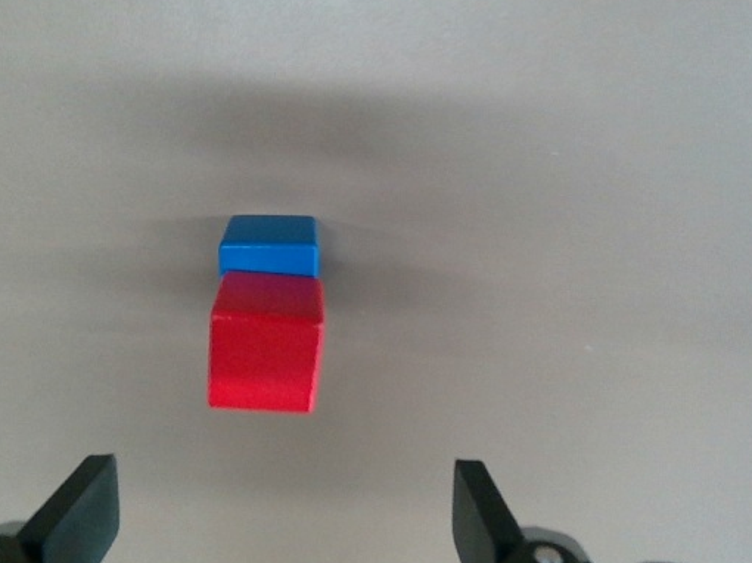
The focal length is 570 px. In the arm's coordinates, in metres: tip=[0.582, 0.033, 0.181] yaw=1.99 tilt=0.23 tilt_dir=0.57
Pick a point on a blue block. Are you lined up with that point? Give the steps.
Blue block: at (260, 242)
Where the gripper would land: (293, 330)
Gap right in the picture: about -0.016 m
Gap up in the picture: about 0.023 m
Picture right, in the arm's axes = (cos(yaw), sin(yaw)) = (cos(1.99), sin(1.99)) = (-0.407, 0.913)
Picture up, in the arm's axes = (-sin(yaw), cos(yaw)) = (-0.913, -0.407)
Move = gap right * picture right + gap up * picture up = -0.016 * (-0.407, 0.913) + 0.023 * (-0.913, -0.407) = (-0.014, -0.024) m
New position = tip + move = (0.582, 0.033) + (-0.014, -0.024) = (0.568, 0.009) m
Distance to move = sqrt((-0.014)^2 + (-0.024)^2) = 0.028 m
Lined up (within 0.02 m)? 0.028 >= 0.02, so no
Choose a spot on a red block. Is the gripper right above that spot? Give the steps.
Red block: at (267, 320)
Where the gripper would land: (293, 330)
Gap right in the picture: about -0.011 m
Gap up in the picture: about 0.004 m
Picture right, in the arm's axes = (cos(yaw), sin(yaw)) = (cos(1.99), sin(1.99)) = (-0.407, 0.913)
Picture up, in the arm's axes = (-sin(yaw), cos(yaw)) = (-0.913, -0.407)
Move = gap right * picture right + gap up * picture up = -0.011 * (-0.407, 0.913) + 0.004 * (-0.913, -0.407) = (0.001, -0.012) m
New position = tip + move = (0.582, 0.033) + (0.001, -0.012) = (0.583, 0.021) m
Distance to move = sqrt(0.001^2 + (-0.012)^2) = 0.012 m
Lined up (within 0.02 m)? 0.012 < 0.02, so yes
